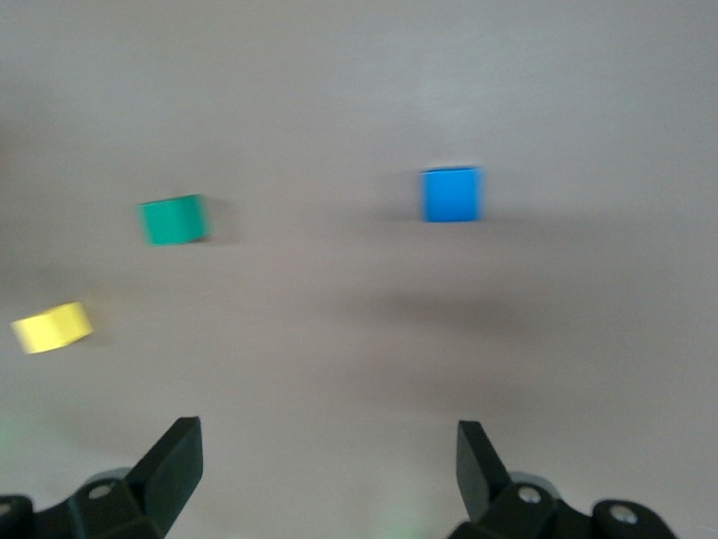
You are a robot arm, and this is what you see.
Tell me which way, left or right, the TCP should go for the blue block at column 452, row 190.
Pretty sure it's right.
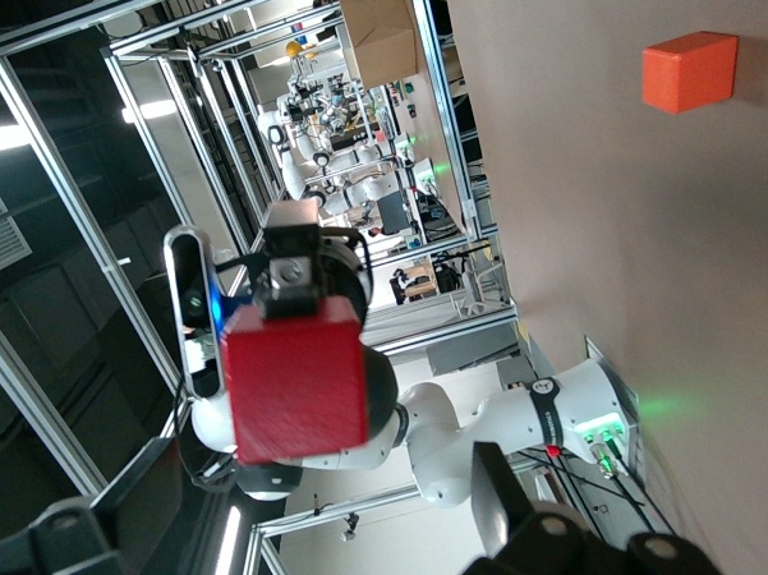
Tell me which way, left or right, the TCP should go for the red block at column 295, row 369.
Pretty sure it's left.
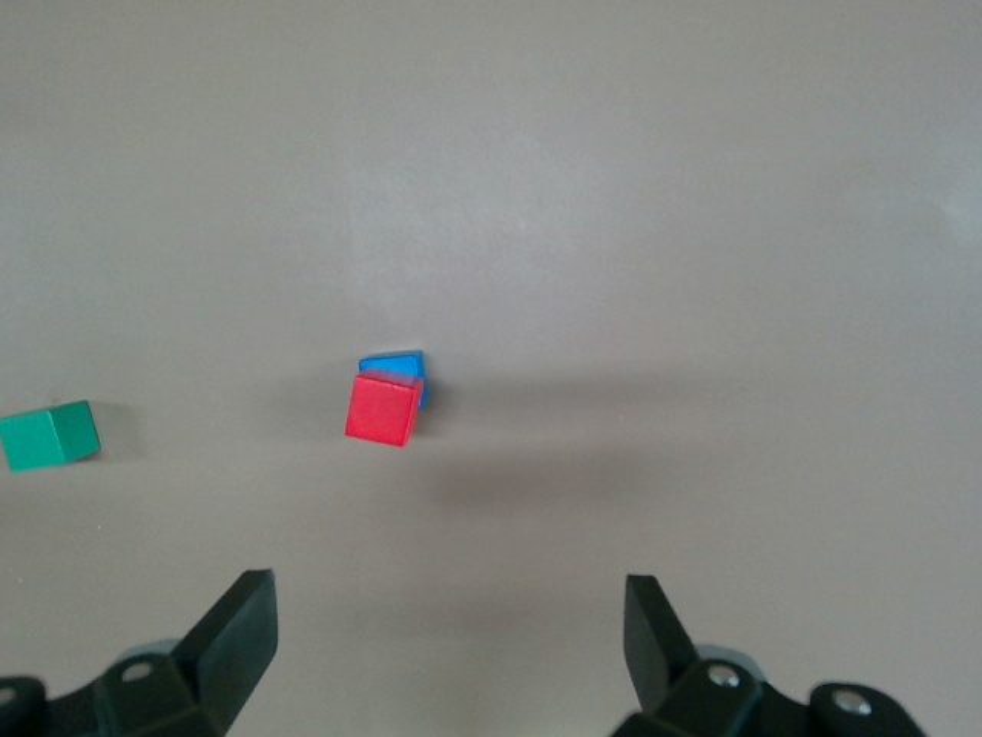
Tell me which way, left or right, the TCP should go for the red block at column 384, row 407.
Pretty sure it's left.
